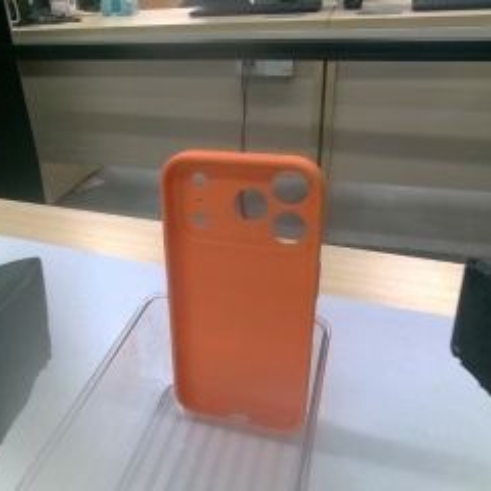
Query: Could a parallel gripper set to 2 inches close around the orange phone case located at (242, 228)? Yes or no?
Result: No
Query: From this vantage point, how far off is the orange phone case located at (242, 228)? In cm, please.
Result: 21.2 centimetres or so.
